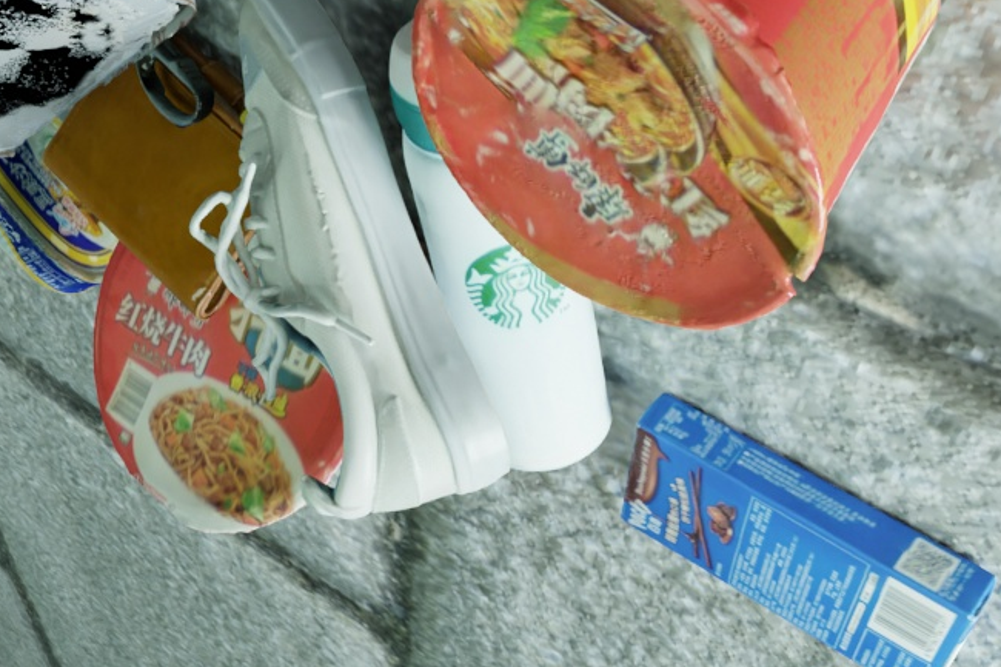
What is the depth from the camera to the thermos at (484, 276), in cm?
59.9
